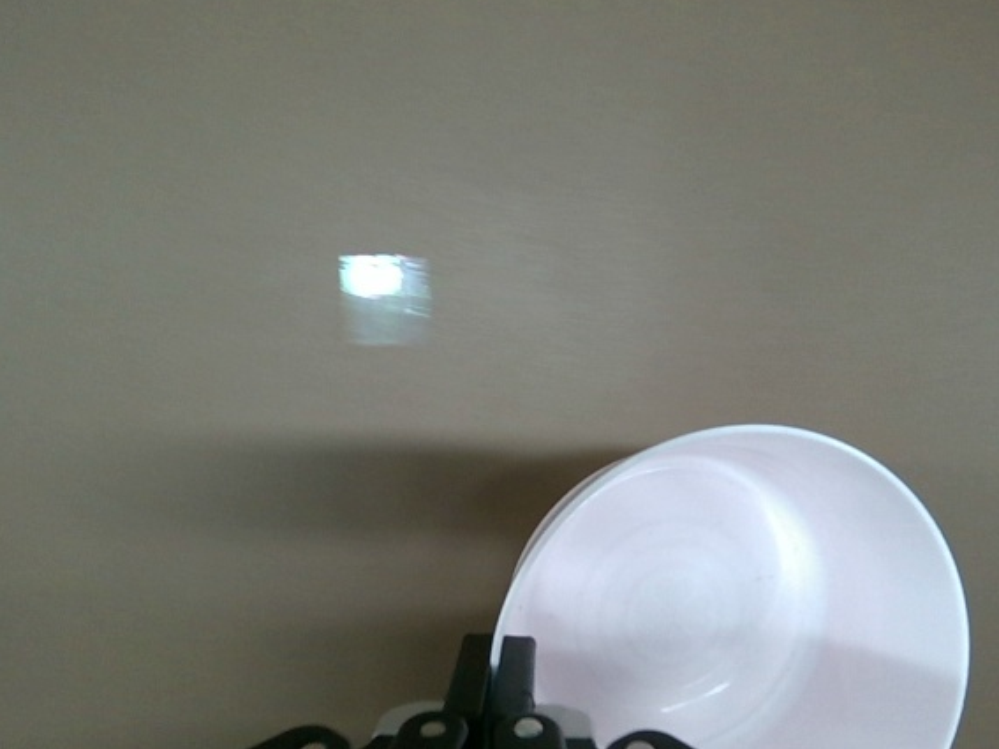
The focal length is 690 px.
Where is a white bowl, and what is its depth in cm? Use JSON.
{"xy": [739, 591], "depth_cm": 20.6}
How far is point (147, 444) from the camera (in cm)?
22.9
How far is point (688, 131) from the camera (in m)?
0.24
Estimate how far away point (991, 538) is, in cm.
25.6
